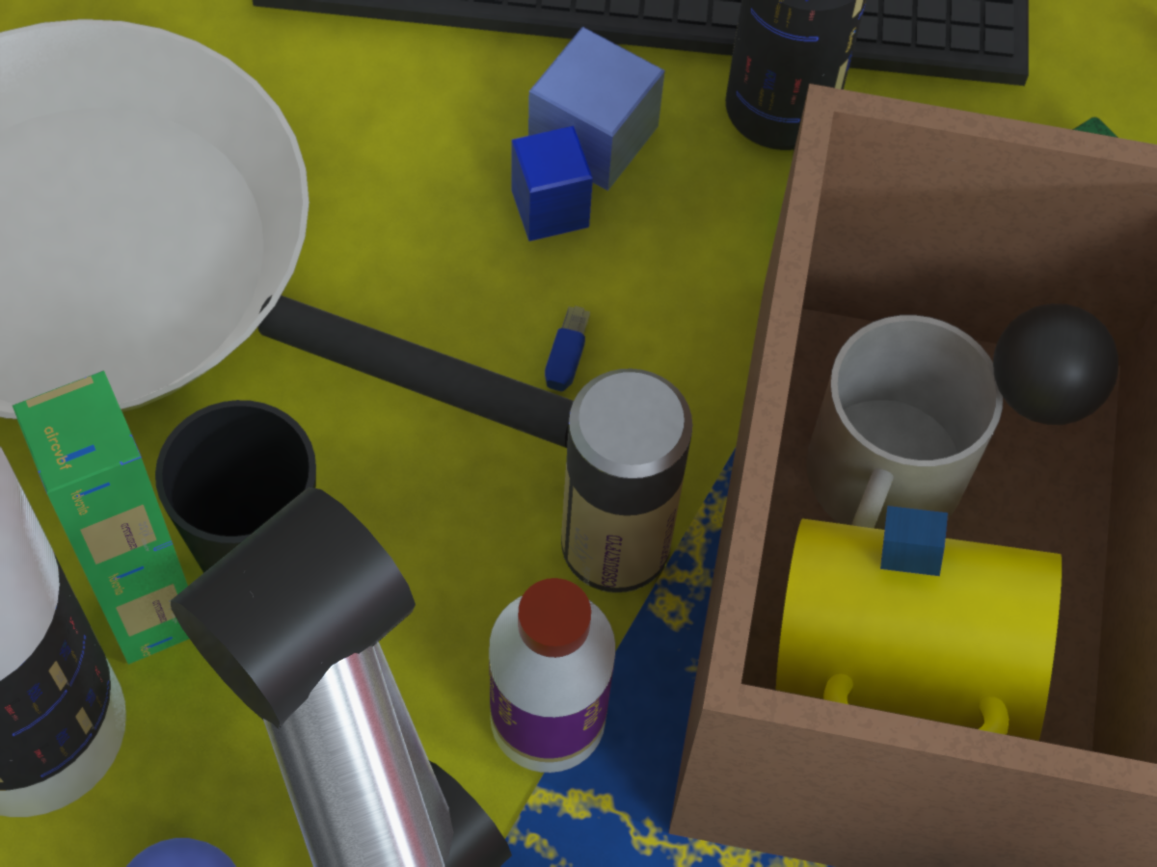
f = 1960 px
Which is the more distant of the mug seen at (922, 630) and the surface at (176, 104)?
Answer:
surface at (176, 104)
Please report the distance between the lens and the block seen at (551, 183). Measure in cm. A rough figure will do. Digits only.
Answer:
100
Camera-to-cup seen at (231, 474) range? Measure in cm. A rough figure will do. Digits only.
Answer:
90
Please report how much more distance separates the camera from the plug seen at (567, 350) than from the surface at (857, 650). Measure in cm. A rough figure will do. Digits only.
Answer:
17
